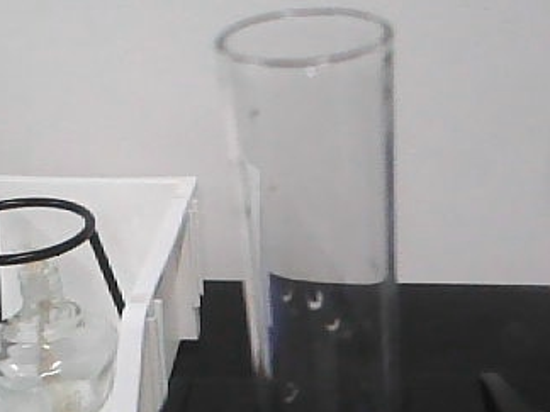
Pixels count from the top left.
| how much farther the point at x=527, y=272 is than the test tube at x=309, y=326 | 55.5 cm. |
| the point at x=172, y=345 depth from viewpoint | 54.4 cm. |
| the point at x=404, y=185 distance from the point at x=430, y=180 | 2.0 cm. |
| d(the test tube at x=309, y=326, the point at x=527, y=272) | 58.9 cm. |
